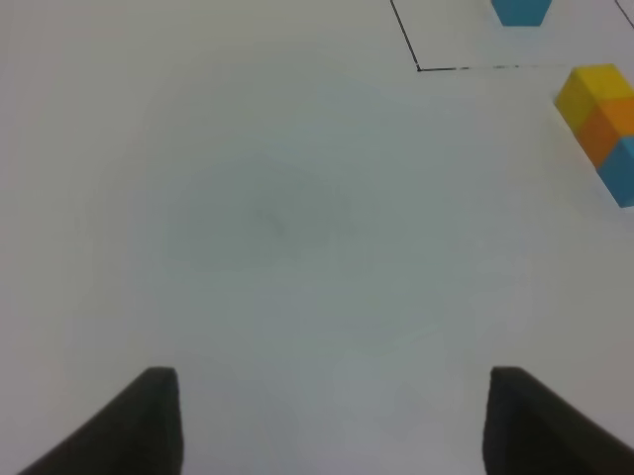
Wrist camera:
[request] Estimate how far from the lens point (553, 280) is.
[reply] 16.2 inches
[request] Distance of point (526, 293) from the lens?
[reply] 15.9 inches
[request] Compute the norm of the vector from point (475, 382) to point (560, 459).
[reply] 11.1 inches
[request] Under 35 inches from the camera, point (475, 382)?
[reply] yes
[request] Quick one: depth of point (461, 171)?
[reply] 18.2 inches
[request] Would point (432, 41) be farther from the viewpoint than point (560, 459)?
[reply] yes
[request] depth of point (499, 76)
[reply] 21.0 inches
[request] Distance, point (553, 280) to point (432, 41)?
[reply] 10.2 inches
